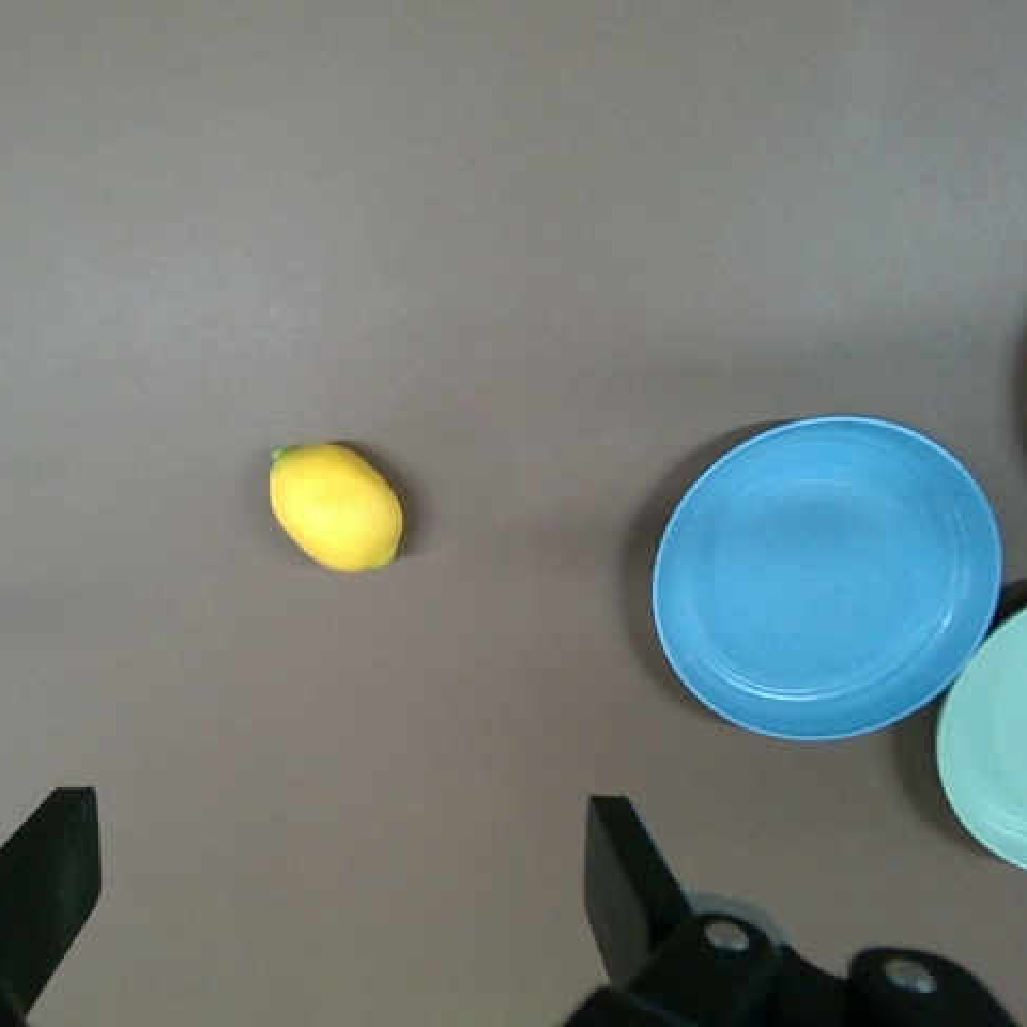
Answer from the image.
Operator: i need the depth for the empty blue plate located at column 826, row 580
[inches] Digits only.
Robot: 19.6
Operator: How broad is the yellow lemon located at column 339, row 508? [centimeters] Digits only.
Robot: 7.6
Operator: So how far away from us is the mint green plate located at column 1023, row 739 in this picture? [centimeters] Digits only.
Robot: 50.3
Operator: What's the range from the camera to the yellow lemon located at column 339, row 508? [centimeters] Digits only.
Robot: 46.2
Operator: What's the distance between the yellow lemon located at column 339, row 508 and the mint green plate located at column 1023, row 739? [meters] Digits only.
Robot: 0.441
